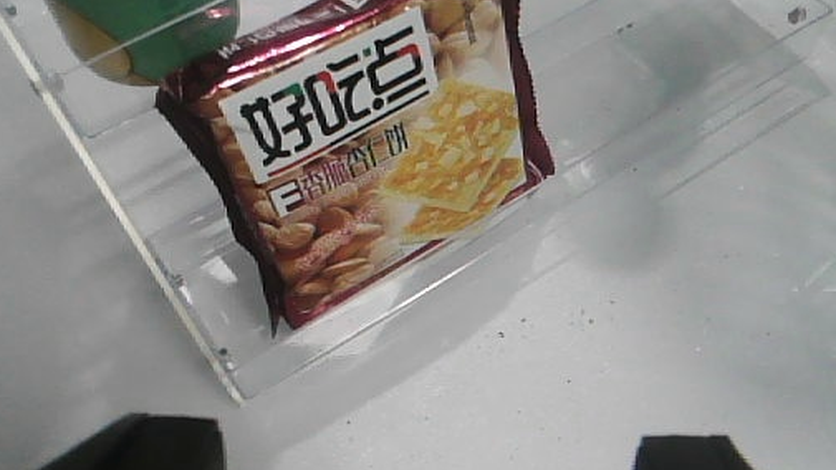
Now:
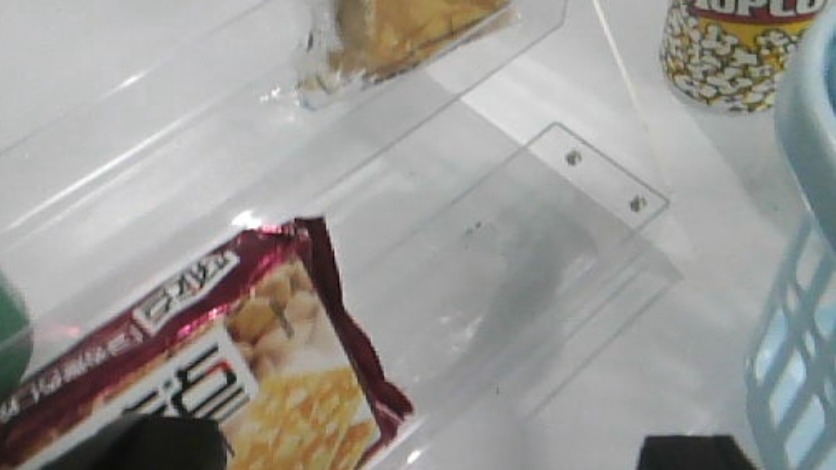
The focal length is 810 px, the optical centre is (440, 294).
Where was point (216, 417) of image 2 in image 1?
[398, 102]
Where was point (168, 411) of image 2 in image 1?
[362, 78]
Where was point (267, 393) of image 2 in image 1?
[444, 93]
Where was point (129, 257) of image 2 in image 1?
hidden
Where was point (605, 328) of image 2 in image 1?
[745, 128]
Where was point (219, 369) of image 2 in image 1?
[410, 53]
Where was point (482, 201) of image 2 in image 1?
[636, 5]
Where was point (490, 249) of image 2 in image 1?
[640, 48]
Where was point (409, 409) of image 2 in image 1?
[551, 168]
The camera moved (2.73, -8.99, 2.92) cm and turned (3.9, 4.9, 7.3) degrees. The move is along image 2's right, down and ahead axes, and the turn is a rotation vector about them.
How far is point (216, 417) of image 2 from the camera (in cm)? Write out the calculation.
Match in image 1: (398, 102)
Lens distortion: small
Corrected for the turn = (398, 102) rotated by (-3.9, -4.9, -7.3) degrees = (309, 169)
Disparity in y = 169 − 417 = -248 px
Pixels from centre = 169 − 294 = -125 px
Depth = (focal length × move down − pixels from centre × move ahead) ÷ disparity = (810 × (-8.99) − (-125) × 2.92) ÷ (-248) = (-7281.9 − (-365)) ÷ (-248) = -6916.9 ÷ (-248) = 27.9 cm
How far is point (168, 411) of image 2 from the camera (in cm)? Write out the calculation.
Match in image 1: (362, 78)
Lens distortion: small
Corrected for the turn = (362, 78) rotated by (-3.9, -4.9, -7.3) degrees = (270, 149)
Disparity in y = 149 − 411 = -262 px
Pixels from centre = 149 − 294 = -145 px
Depth = (focal length × move down − pixels from centre × move ahead) ÷ disparity = (810 × (-8.99) − (-145) × 2.92) ÷ (-262) = (-7281.9 − (-423.4)) ÷ (-262) = -6858.5 ÷ (-262) = 26.2 cm
